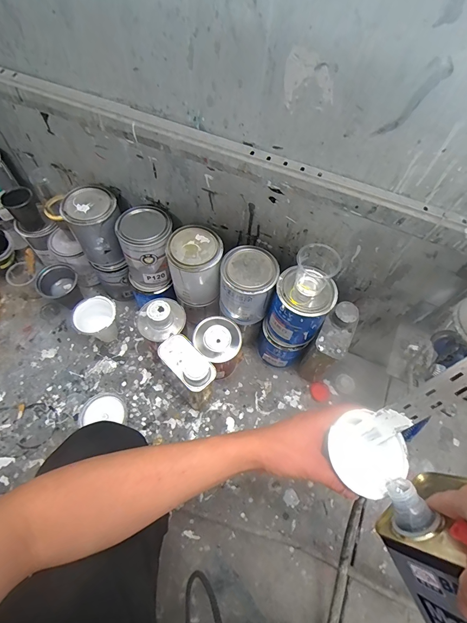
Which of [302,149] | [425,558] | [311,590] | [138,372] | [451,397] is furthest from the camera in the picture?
[138,372]

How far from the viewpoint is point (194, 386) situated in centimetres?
57.7

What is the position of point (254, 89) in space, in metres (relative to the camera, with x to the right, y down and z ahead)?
(0.027, -0.277, 0.399)

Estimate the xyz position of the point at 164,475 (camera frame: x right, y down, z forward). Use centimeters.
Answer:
(-7.0, 16.6, 32.5)

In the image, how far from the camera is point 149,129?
472mm

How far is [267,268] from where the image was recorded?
0.598 m

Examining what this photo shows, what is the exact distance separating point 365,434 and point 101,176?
0.672 m

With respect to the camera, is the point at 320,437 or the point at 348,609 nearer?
the point at 320,437

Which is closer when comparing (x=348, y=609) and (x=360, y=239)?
(x=360, y=239)

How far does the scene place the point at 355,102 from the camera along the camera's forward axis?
36.7 centimetres

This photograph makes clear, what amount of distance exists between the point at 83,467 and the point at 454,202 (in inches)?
20.69

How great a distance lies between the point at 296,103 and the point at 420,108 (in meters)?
0.137

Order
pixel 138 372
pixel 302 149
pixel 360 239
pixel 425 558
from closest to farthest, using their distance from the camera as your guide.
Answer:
pixel 425 558, pixel 302 149, pixel 360 239, pixel 138 372

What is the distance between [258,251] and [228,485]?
482 millimetres

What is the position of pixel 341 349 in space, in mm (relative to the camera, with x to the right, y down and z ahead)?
(209, 74, 623)

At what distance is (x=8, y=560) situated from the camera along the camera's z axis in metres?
0.262

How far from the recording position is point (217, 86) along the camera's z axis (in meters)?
0.417

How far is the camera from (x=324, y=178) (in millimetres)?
438

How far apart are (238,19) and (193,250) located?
1.116 ft

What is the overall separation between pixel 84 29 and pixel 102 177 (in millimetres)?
266

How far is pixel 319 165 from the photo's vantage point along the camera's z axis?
1.458 ft

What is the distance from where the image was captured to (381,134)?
38.2 centimetres

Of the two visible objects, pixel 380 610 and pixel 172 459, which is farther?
pixel 380 610
